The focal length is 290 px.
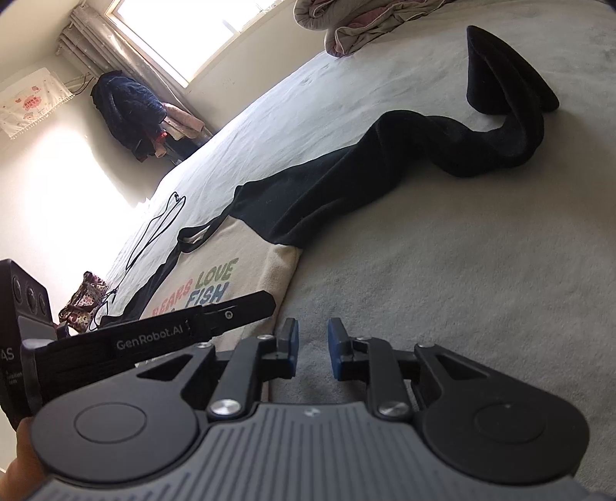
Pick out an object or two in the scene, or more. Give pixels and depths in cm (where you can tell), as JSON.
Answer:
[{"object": "black cable", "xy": [158, 227]}, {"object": "floral pouch", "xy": [82, 296], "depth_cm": 90.2}]

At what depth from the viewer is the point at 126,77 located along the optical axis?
5.720 feet

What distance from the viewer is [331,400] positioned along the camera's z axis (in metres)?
0.13

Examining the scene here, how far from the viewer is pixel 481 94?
0.15 meters

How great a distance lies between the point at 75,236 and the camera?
1.53 metres

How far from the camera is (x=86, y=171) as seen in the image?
1.71 m

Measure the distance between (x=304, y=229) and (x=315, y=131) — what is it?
22.5 centimetres

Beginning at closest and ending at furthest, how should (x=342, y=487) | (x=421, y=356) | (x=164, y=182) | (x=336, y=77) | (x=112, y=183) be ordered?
(x=342, y=487) → (x=421, y=356) → (x=336, y=77) → (x=164, y=182) → (x=112, y=183)

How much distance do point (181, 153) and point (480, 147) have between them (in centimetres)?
269.7

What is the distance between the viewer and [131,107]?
177.3 centimetres

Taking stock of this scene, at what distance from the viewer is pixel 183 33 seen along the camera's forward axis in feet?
5.75

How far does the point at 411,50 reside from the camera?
357mm

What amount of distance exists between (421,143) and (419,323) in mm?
111

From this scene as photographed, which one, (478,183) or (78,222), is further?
(78,222)

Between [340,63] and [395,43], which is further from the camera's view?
[340,63]

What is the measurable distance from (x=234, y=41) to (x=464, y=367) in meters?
2.53

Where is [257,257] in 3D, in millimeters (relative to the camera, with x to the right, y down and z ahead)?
(-49, 2, 260)

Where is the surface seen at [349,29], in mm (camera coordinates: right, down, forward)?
(106, -617, 596)
